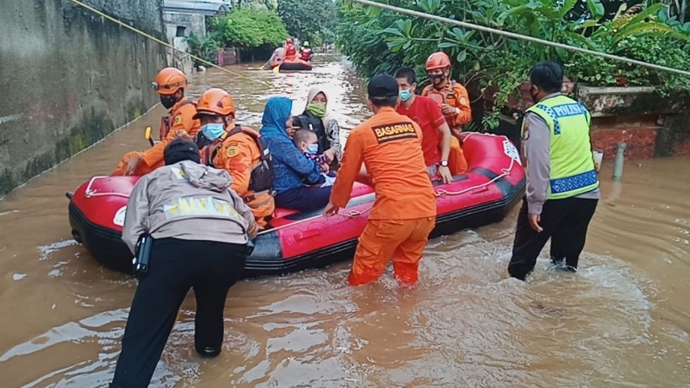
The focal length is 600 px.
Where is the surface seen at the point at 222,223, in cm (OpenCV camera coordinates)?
(-58, 14, 283)

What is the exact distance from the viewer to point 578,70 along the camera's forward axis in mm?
6988

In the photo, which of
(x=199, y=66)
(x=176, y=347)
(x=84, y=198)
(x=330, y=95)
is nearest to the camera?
(x=176, y=347)

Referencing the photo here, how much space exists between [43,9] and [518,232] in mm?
5770

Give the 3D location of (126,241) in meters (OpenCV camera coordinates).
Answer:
(-1.01, 0.22, 2.76)

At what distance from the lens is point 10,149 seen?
5902 millimetres

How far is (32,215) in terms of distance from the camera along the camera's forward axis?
537cm

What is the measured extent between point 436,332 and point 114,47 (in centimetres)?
789

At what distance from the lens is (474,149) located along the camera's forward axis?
20.2 feet

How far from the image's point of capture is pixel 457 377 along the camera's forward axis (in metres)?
3.13

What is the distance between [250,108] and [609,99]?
776cm

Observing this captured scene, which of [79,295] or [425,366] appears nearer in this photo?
[425,366]

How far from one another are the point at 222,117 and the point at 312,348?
1735 millimetres

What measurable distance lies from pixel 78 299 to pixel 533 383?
286 centimetres

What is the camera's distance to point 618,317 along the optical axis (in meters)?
3.70

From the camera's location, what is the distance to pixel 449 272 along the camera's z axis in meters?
4.49

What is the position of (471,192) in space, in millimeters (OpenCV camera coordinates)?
(1128, -15, 5324)

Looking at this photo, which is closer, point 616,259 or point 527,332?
point 527,332

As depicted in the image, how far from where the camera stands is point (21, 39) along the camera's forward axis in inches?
241

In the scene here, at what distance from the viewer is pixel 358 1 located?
11.3 feet

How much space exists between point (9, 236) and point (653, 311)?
484cm

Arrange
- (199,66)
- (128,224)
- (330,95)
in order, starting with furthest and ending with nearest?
(199,66)
(330,95)
(128,224)

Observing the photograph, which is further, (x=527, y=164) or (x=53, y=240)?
(x=53, y=240)
